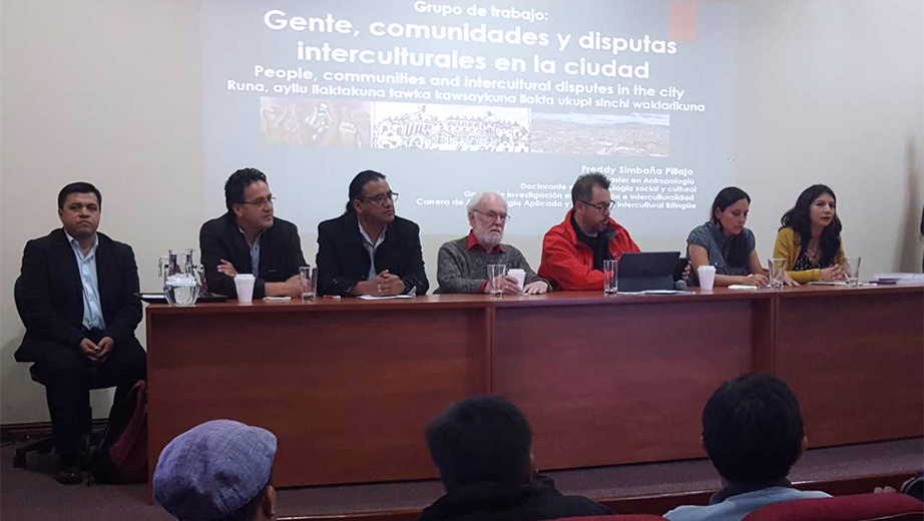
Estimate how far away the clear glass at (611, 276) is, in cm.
344.7
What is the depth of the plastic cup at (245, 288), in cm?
314.8
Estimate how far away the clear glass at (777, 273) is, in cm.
366.6
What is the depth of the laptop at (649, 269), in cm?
350.0
